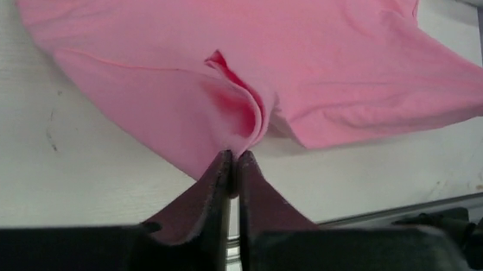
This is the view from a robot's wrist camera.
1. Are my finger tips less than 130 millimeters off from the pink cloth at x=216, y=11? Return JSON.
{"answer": false}
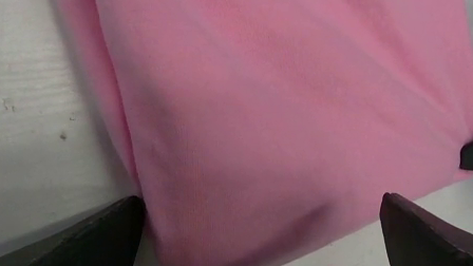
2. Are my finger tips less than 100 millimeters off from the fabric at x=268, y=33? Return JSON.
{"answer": true}
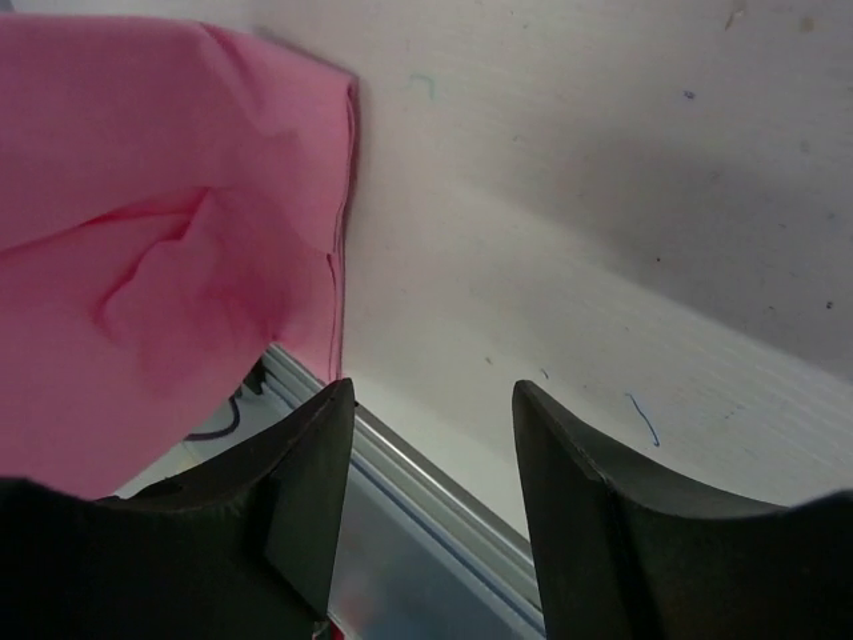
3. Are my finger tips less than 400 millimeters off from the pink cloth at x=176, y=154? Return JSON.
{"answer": true}
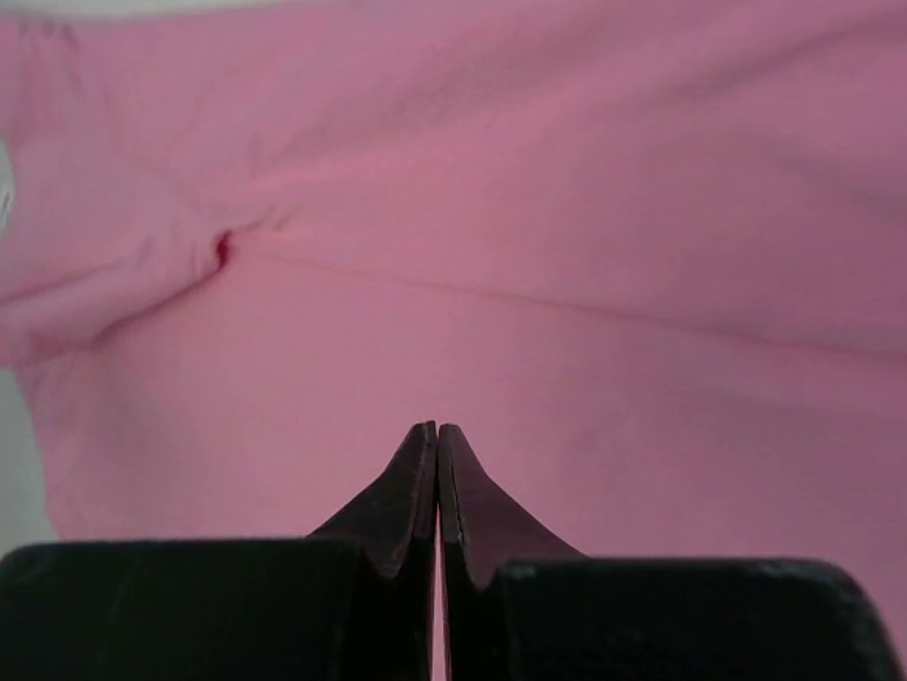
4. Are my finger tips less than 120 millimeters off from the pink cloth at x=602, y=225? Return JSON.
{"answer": true}
